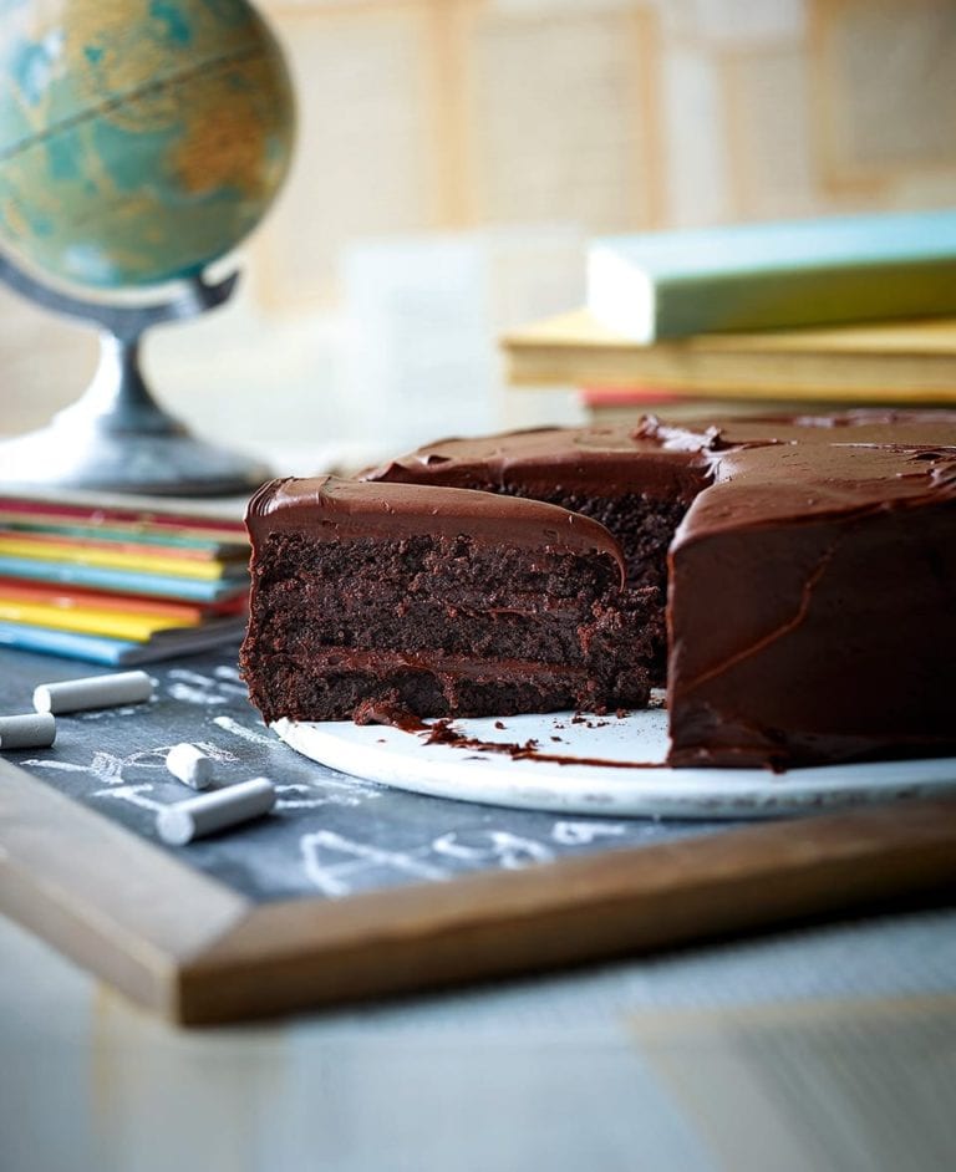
I'd like the distance from the camera to the white chalk stick near column 214, row 811. 26.0 inches.
How wide is the white chalk stick near column 214, row 811 where the fingers would close on it? 0.4 inches.
